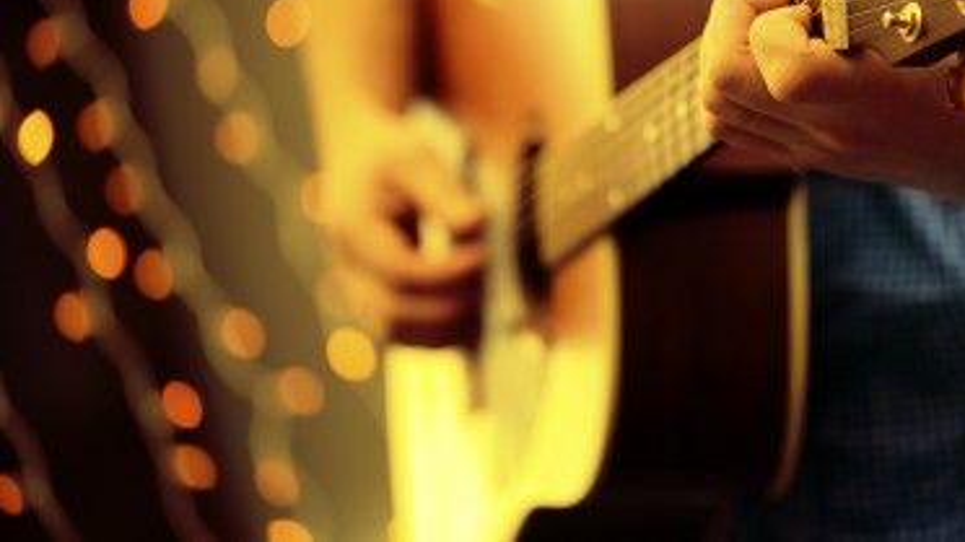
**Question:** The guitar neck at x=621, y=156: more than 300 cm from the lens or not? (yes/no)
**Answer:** no

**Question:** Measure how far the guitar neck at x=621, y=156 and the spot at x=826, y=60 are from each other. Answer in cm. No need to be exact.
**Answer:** 23 cm

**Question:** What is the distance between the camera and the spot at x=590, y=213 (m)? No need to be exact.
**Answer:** 1.24 m

